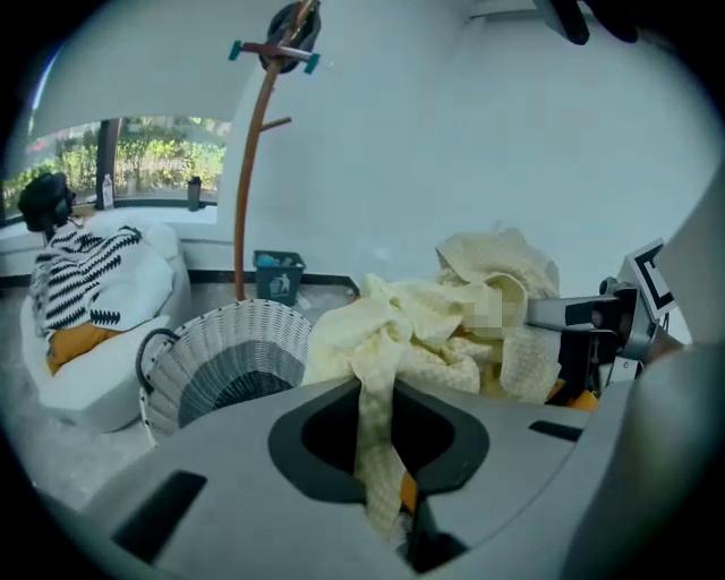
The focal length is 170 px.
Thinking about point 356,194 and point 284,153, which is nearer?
point 284,153

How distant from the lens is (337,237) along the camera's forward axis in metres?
1.11

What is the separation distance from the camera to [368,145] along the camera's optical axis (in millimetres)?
830

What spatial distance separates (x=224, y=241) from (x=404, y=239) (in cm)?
106.1

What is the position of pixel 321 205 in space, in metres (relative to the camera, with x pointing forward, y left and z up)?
(0.931, 0.275, 0.504)

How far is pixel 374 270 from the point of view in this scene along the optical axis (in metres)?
1.23

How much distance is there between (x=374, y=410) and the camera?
3.44 inches

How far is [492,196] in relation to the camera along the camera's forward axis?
0.66m

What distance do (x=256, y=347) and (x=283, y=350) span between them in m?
0.09

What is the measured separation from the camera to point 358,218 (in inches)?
43.04

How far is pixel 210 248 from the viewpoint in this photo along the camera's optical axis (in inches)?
28.72

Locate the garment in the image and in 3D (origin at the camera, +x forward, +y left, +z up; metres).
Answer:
[378,386], at (0.087, -0.006, -0.053)

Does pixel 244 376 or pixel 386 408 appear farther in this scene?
pixel 244 376

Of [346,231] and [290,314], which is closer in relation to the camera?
[290,314]

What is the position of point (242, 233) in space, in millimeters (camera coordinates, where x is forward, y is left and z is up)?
(448, 387, 177)

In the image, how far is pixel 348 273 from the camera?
1.35 metres

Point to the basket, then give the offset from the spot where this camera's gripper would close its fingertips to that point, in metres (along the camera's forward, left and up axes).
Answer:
(227, 358), offset (0.267, 0.397, -0.135)

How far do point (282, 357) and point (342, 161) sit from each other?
101.2 cm

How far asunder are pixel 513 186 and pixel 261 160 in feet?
3.98
